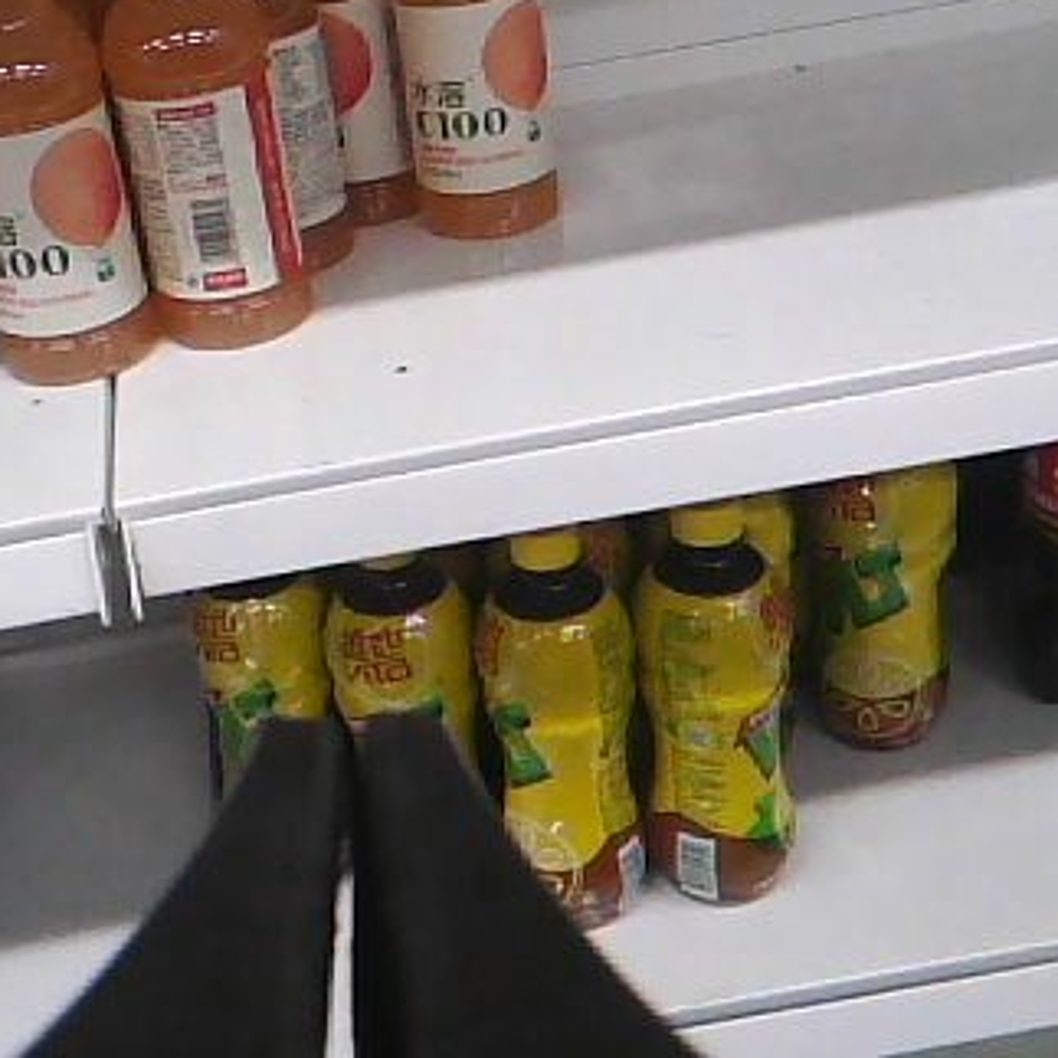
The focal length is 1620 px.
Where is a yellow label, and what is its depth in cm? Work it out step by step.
Position in the image: (394, 660)
Edges: (331, 681), (468, 670)
Size in the image = √((468 - 331)² + (681 - 670)²) = 137 px
Actual size ≈ 6.1 cm
Depth = focal length · actual size / size in the image = 1620 · 6.1 / 137 = 72.1 cm
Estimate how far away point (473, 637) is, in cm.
71.1
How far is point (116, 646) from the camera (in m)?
0.98
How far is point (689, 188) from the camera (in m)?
0.73
